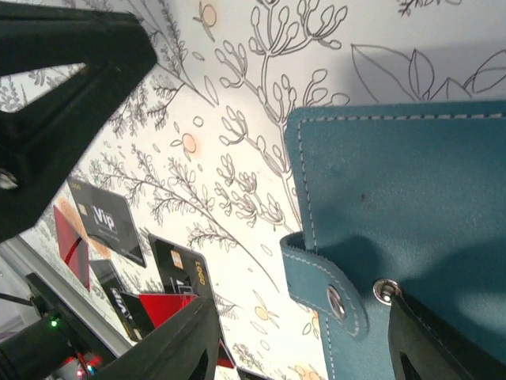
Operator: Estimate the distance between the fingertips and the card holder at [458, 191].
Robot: About 5.2 cm.
